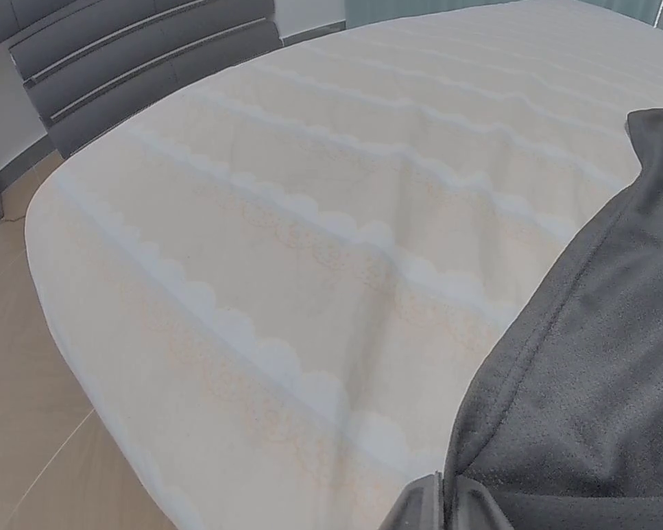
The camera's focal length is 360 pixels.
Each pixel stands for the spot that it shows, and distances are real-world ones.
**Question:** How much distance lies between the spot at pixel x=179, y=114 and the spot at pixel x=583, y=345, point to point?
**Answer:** approximately 386 millimetres

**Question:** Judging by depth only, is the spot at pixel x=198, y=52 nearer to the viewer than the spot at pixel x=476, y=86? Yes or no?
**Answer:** no

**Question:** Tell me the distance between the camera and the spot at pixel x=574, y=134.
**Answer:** approximately 241 millimetres

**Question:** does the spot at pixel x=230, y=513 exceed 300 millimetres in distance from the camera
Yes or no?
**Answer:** no

